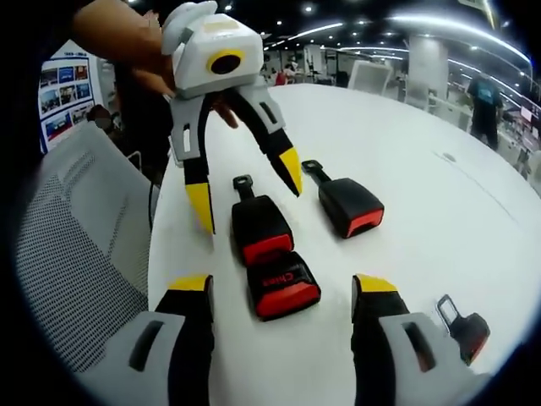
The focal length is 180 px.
farther from camera: the spot at [297, 71] or the spot at [234, 292]?

the spot at [297, 71]

How far is the spot at [195, 94] away from the spot at [294, 68]?

623.8 cm

Report the depth value at the spot at [225, 159].

36.4 cm

How far does the spot at [229, 248] lie from the point of view of this shot?

19.0 cm

Is the spot at [294, 68] less than 300 cm out from the lens?

no

Which one is more in the foreground, the spot at [195, 94] or the spot at [320, 216]?

the spot at [195, 94]

If you measured straight from the spot at [225, 159] to the spot at [234, 292] with a ruler, what would you get?

28.5 cm

